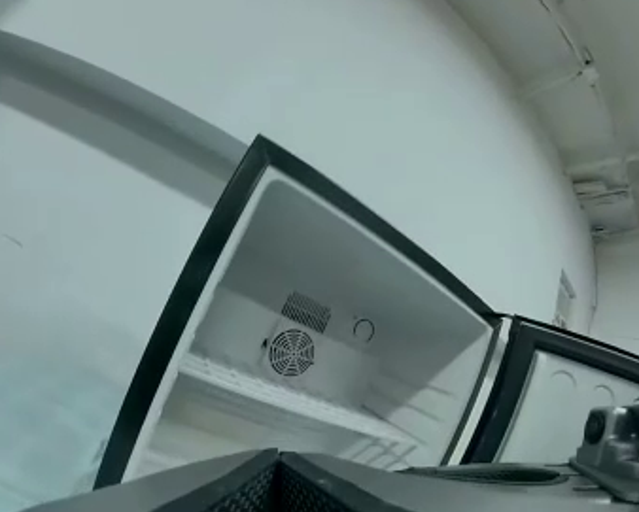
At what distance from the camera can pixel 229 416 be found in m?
0.400

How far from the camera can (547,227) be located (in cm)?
160.5

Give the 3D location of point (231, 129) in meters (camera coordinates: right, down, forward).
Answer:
(-0.227, -0.346, 0.729)

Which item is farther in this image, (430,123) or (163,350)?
(430,123)

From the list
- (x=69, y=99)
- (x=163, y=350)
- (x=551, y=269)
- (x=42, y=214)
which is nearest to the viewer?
(x=163, y=350)

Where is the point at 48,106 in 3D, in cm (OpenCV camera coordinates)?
(-78.3, -49.1, 60.7)

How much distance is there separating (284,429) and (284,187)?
41.1cm

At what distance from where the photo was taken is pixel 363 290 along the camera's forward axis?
42.9 centimetres

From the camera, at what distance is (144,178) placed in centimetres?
73.2

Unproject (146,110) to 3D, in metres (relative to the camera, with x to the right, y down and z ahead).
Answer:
(-0.478, -0.436, 0.706)

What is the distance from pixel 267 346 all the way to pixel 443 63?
1.488m

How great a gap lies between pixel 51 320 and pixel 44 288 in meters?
0.091

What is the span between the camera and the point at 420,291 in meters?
0.358

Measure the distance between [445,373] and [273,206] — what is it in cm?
34.7

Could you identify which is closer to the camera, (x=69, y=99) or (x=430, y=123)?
(x=69, y=99)

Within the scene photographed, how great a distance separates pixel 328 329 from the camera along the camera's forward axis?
496 mm

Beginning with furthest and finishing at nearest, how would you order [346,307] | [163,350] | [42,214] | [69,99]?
[69,99]
[42,214]
[346,307]
[163,350]

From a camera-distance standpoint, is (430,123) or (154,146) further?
(430,123)

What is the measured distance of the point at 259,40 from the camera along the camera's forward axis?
795mm

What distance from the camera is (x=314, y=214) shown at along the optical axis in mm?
286

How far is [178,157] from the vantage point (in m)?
0.783

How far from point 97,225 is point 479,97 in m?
1.738

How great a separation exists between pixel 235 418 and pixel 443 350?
14.00 inches
